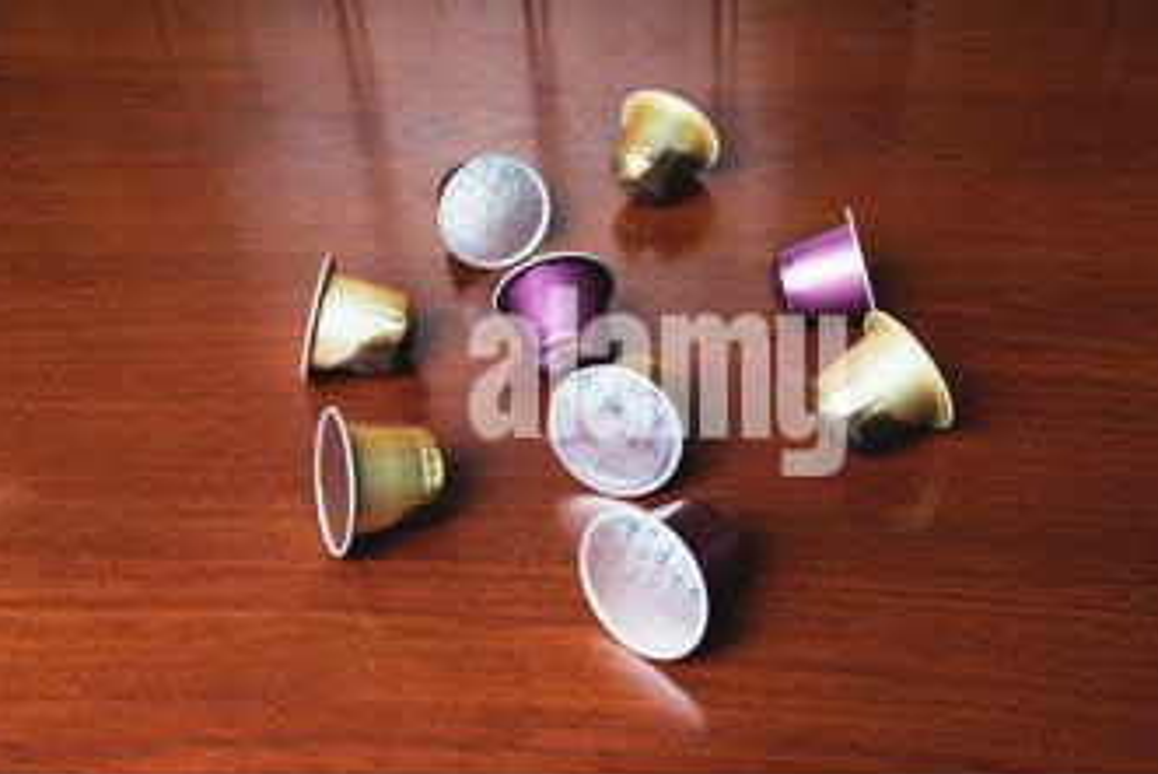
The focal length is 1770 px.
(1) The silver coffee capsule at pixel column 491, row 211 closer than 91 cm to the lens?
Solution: yes
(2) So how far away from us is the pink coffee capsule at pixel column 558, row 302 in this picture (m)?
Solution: around 0.472 m
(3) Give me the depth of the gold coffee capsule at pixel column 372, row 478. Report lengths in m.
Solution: around 0.422 m
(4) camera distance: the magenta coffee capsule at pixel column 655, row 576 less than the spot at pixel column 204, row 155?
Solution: yes
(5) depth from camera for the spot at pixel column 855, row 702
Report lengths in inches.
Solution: around 15.4 in
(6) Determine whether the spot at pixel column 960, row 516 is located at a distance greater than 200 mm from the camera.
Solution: yes
